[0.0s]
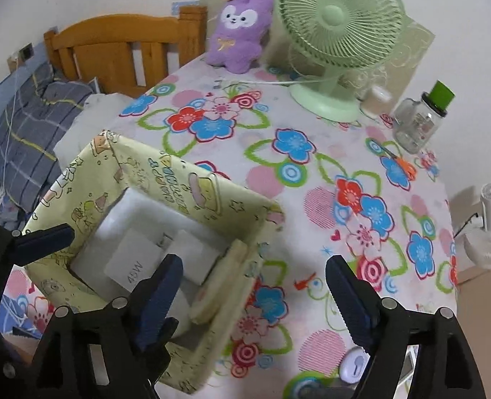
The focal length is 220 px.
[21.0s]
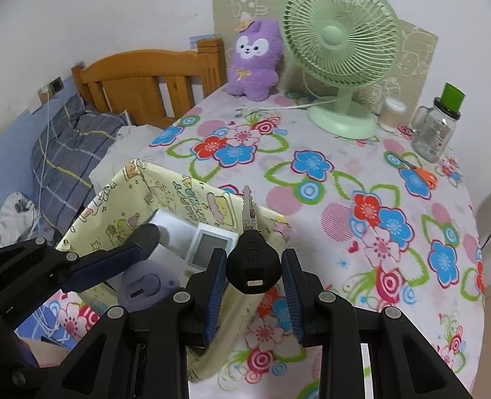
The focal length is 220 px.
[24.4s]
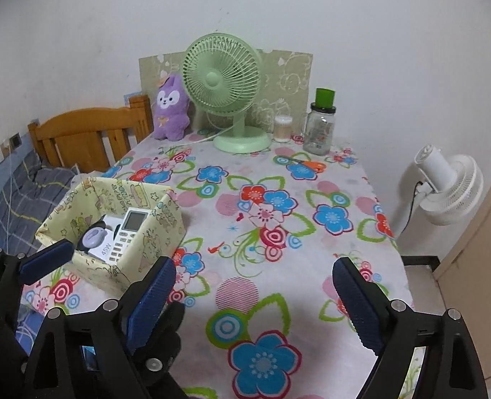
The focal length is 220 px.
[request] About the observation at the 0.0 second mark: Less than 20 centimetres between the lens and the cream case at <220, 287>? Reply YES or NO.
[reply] YES.
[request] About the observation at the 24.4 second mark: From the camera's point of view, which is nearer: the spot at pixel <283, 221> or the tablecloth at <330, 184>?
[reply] The spot at pixel <283, 221>.
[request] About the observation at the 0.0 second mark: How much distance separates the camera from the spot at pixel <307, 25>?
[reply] Around 25.7 centimetres.
